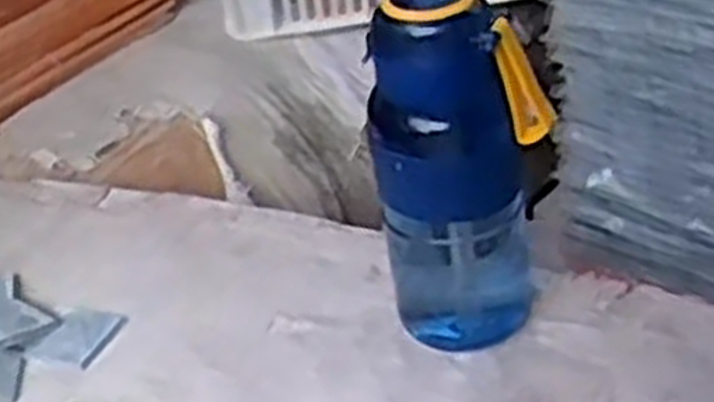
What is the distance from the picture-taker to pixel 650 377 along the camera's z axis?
65.0 cm

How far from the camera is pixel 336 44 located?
3.913 ft

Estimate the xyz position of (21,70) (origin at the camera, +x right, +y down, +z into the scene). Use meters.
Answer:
(-0.308, -0.121, 1.063)

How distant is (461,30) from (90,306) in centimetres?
35.1

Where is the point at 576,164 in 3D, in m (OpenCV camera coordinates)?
(0.245, -0.041, 1.231)

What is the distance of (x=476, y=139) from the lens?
1.964 feet

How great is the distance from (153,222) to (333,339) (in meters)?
0.206

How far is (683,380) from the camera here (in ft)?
2.106

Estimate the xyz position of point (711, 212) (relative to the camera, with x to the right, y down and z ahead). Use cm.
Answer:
(37.4, 1.2, 115.0)

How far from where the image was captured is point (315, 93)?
1.143 metres

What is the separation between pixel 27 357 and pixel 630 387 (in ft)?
1.243

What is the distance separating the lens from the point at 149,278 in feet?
2.600

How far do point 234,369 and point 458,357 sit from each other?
0.464ft

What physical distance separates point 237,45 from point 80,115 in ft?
0.596

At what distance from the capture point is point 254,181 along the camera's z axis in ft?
3.395

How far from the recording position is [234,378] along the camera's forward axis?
2.316 feet

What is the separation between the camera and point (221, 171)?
1008 mm
